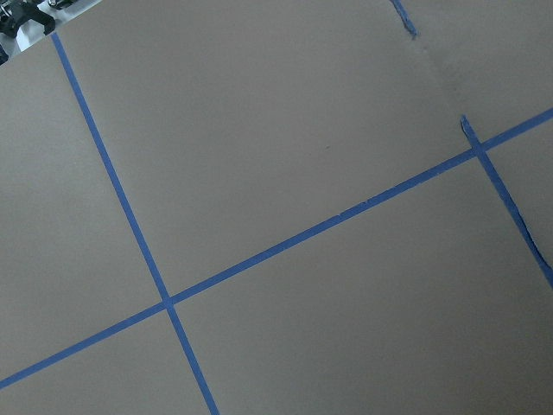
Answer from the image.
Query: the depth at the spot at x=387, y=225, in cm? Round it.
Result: About 45 centimeters.
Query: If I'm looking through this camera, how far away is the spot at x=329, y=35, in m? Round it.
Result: About 0.48 meters.
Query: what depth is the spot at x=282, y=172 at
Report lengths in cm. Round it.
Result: About 48 centimeters.
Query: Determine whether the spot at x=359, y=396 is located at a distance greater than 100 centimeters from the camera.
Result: No.
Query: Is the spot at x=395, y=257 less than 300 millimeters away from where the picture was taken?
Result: No.
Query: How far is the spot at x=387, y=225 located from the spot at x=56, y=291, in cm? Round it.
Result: About 43 centimeters.
